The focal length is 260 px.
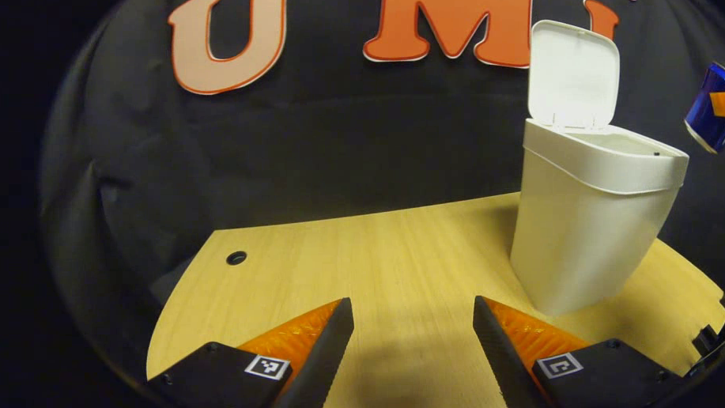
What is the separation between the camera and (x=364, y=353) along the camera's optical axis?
260mm

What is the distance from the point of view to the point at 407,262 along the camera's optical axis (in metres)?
0.407

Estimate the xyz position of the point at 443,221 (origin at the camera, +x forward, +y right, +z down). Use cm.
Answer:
(50.2, 16.6, 4.3)

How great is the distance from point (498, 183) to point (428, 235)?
0.242 metres

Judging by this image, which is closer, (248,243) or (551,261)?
(551,261)

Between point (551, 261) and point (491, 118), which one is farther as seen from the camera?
point (491, 118)

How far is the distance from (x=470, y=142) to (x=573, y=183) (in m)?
0.335

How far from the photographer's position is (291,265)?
424 millimetres

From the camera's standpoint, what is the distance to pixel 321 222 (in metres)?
0.545

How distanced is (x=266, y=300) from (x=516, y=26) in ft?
2.355

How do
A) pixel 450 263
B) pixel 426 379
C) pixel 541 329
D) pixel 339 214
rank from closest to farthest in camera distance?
1. pixel 541 329
2. pixel 426 379
3. pixel 450 263
4. pixel 339 214

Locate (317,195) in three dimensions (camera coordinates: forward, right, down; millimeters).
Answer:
(520, -94, -19)

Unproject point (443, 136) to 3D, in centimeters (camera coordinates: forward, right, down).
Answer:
(46.1, 15.7, -15.2)

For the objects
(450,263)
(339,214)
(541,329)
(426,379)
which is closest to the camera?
(541,329)

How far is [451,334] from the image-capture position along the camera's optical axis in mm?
264

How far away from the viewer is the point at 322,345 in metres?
0.099

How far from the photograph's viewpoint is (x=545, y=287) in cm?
23.9

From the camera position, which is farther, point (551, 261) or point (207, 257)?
point (207, 257)

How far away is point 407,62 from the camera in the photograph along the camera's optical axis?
37.3 centimetres

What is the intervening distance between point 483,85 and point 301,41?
13.94 inches

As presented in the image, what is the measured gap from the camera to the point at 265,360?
7.6 centimetres

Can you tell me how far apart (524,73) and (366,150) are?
38.6cm

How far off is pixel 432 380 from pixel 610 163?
0.988 feet
